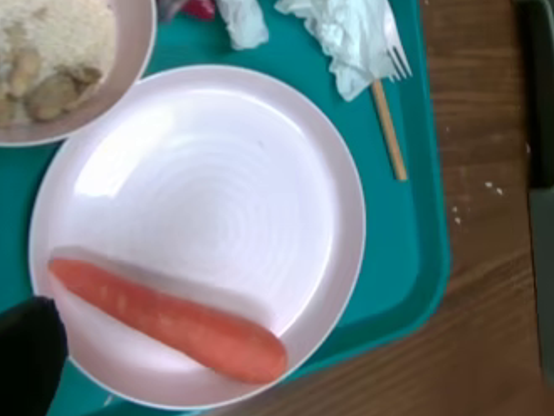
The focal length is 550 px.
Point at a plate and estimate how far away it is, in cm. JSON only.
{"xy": [200, 192], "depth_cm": 31.2}
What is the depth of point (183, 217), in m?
0.308
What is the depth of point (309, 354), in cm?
32.0
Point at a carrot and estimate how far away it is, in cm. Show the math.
Pixel: (234, 348)
Opposite edges: (49, 267), (285, 368)
Size in pixels = sqrt((285 - 49)^2 + (368 - 267)^2) = 257 px
Actual size: about 13.4 cm
Distance from the camera = focal length * actual size / size in pixels = 550 * 13.4 / 257 = 28.7 cm
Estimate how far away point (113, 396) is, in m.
0.290
